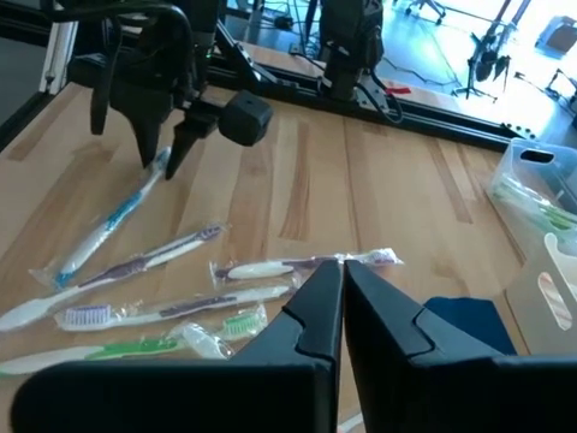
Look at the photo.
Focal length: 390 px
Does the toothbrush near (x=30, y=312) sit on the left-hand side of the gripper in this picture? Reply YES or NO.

YES.

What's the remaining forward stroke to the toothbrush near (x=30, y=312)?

5.3 inches.

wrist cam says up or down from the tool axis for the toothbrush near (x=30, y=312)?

Down.

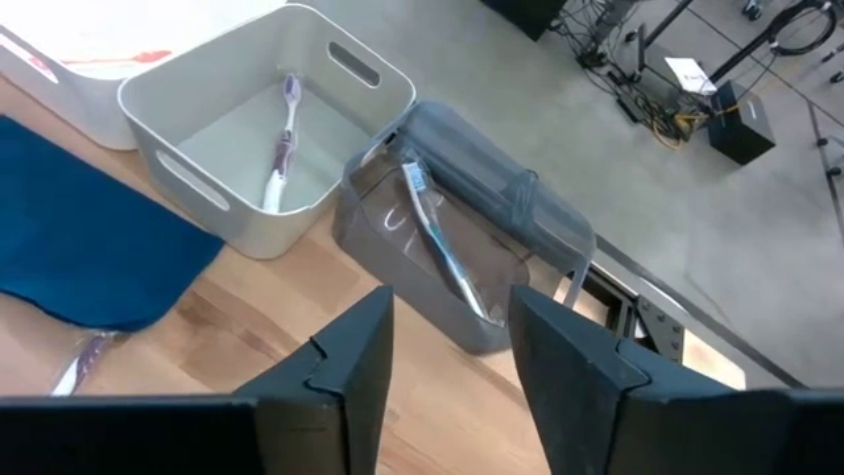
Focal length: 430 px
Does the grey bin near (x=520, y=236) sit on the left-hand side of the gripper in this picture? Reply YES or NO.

NO.

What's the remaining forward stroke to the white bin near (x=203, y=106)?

10.4 inches.

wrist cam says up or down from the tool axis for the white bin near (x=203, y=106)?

Up.

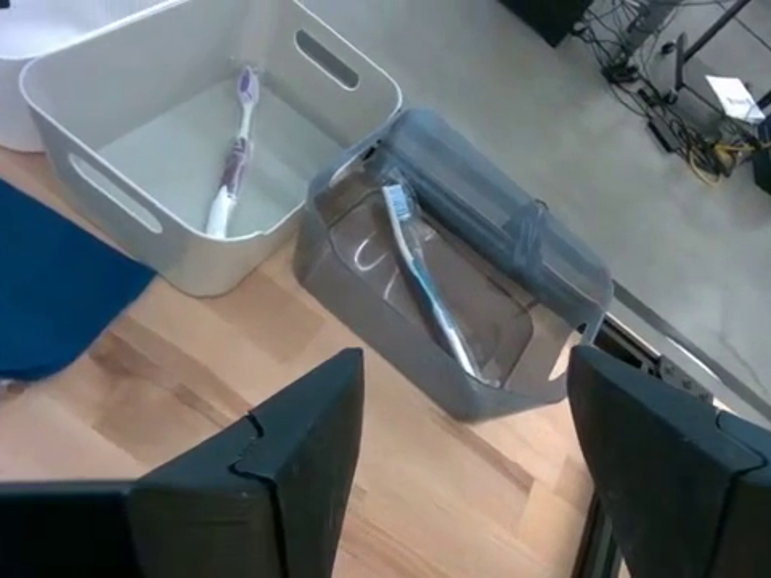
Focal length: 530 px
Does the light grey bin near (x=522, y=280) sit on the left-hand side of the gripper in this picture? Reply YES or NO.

NO.

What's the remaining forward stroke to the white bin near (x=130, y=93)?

10.0 inches.

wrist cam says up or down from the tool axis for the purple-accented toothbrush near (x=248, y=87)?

Up.

